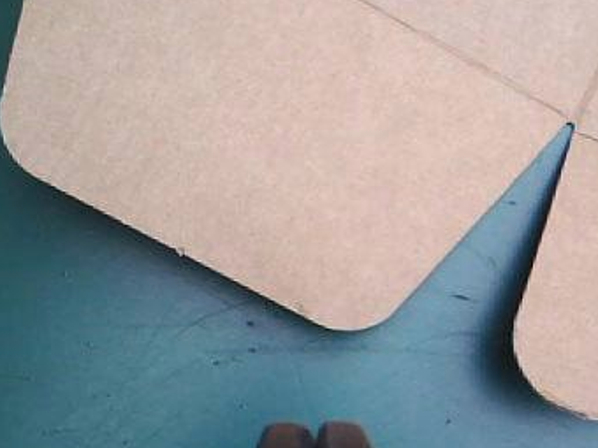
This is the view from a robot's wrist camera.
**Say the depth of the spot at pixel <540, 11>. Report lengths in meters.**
0.273 meters or so.

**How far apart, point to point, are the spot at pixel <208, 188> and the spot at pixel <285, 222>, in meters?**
approx 0.025 meters

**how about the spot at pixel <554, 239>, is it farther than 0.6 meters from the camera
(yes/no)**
no

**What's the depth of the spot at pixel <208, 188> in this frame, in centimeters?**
The camera is 25.5 centimeters from the spot at pixel <208, 188>.

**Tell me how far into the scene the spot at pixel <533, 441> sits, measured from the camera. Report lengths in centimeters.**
About 26.2 centimeters from the camera.

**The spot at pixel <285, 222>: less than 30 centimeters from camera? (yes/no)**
yes

